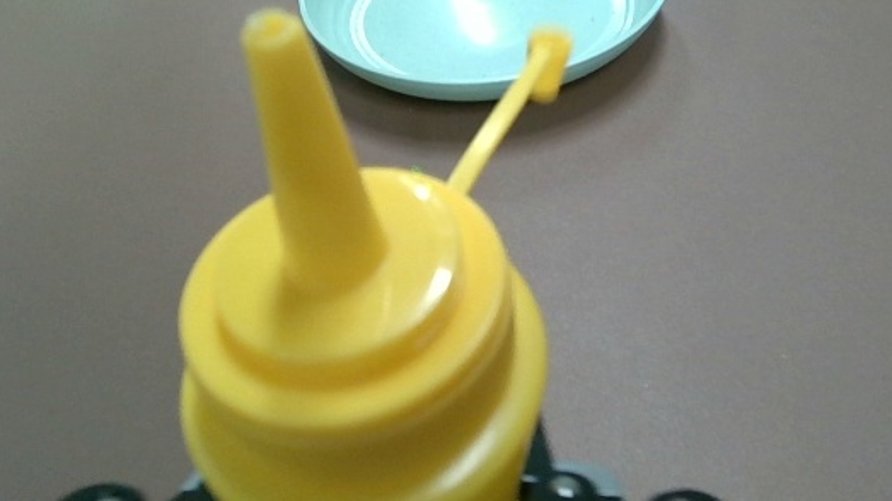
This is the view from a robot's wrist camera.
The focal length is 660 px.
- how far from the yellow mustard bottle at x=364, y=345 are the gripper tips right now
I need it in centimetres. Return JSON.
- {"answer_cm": 10}
